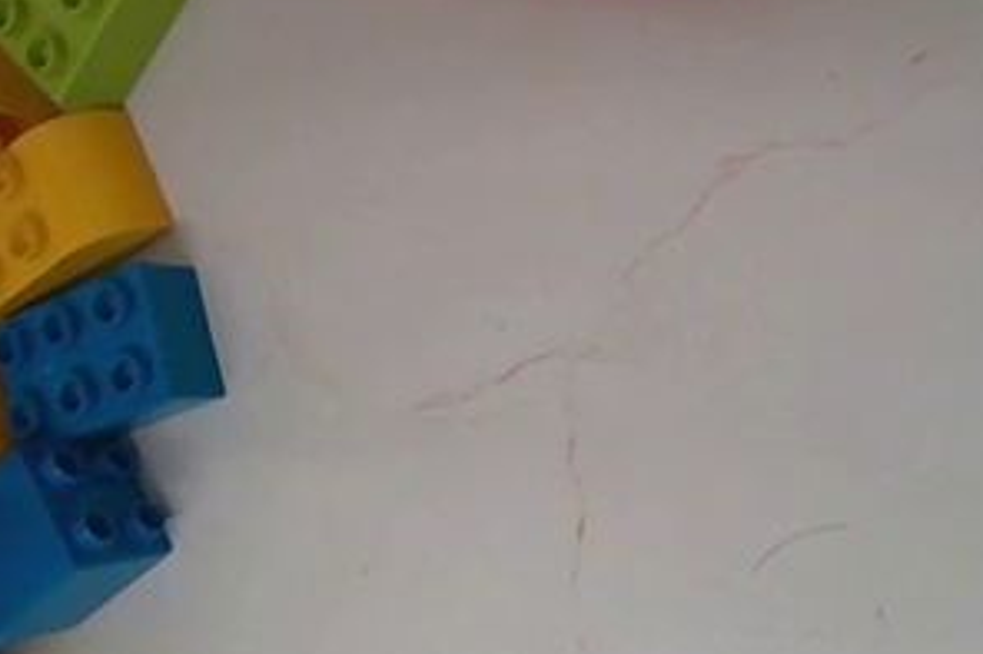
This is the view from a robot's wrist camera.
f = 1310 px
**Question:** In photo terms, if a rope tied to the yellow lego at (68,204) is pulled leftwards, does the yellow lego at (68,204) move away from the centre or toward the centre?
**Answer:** Away from the centre.

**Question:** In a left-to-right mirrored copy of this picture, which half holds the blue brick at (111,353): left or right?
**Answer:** Right.

